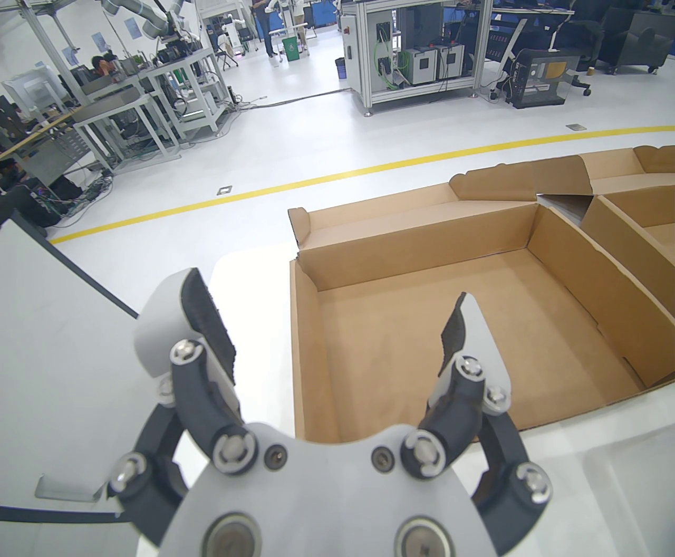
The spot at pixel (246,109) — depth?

Around 3734 millimeters.

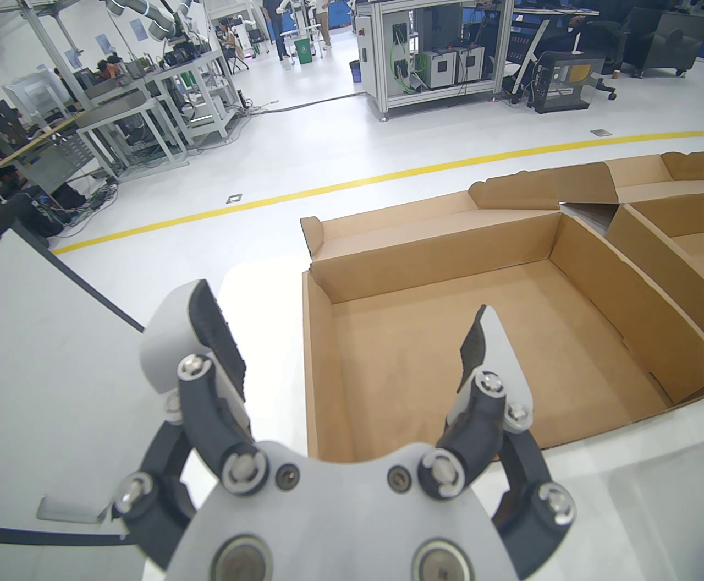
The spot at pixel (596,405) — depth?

Around 220 millimeters.

